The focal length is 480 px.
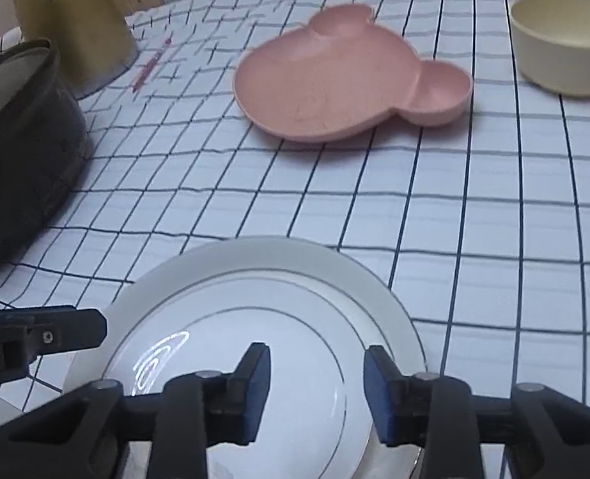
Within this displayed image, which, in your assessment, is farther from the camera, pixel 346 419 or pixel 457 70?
pixel 457 70

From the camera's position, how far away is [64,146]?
1.350 ft

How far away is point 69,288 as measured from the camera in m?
0.35

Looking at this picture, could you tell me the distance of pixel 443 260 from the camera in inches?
10.90

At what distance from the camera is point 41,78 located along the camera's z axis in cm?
36.4

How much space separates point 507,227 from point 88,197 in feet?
1.21

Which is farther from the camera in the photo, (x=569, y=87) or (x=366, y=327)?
(x=569, y=87)

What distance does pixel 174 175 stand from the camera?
0.41 meters

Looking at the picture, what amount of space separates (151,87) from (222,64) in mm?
93

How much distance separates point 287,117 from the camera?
1.331ft

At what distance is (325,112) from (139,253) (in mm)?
195

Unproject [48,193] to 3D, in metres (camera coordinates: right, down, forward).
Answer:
(-0.231, -0.044, 0.404)

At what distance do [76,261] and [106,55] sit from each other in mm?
347

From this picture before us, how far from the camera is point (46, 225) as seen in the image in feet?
1.39

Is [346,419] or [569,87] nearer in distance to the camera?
[346,419]

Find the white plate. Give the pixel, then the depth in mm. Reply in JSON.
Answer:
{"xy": [264, 301], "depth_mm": 274}

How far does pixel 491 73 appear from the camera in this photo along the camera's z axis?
1.252 ft

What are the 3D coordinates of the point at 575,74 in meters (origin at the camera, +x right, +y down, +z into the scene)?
(0.218, -0.131, 0.310)
